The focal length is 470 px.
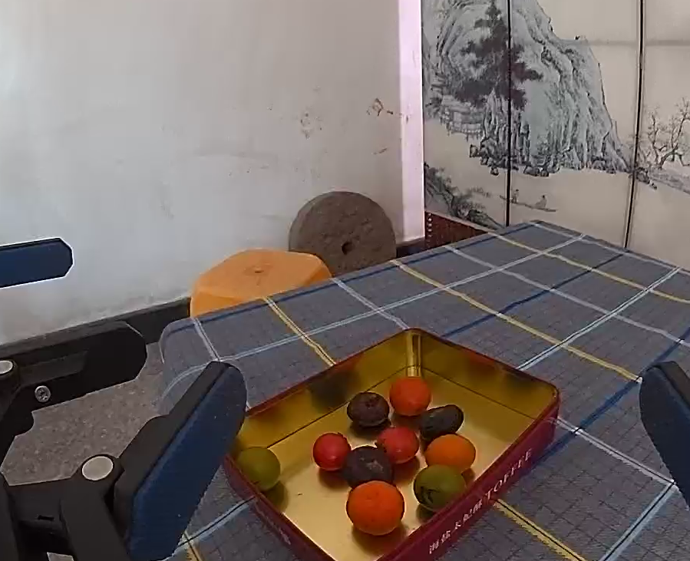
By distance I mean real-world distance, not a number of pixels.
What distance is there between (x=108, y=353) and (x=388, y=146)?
1.981 meters

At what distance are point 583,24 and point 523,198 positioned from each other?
639 millimetres

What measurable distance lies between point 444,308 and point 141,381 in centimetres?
133.0

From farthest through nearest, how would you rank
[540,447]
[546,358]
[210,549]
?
[546,358] > [540,447] > [210,549]

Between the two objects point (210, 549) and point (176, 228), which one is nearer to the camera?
point (210, 549)

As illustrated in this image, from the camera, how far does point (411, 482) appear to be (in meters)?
0.351

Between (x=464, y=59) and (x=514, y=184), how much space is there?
20.38 inches

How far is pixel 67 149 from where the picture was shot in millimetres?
1444

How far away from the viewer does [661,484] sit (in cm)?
29.1

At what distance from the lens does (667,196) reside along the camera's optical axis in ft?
3.308

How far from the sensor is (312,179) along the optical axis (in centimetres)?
189.9

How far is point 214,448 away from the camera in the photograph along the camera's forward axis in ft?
0.322

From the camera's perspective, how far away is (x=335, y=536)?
310 mm

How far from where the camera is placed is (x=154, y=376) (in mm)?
1593

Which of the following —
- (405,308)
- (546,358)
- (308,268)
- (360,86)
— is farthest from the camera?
(360,86)

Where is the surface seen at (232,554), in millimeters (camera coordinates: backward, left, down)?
(-306, 93, 204)

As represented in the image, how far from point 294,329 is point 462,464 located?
0.308 meters

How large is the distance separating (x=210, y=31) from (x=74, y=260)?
0.971 metres

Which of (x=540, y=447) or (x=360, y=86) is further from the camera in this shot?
(x=360, y=86)

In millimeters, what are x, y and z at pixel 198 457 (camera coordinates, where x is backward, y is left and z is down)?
(-91, 32, 37)

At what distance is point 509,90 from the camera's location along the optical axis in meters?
1.458

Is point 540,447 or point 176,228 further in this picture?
point 176,228

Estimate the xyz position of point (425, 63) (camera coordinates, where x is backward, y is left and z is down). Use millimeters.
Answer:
(-1785, -309, -892)
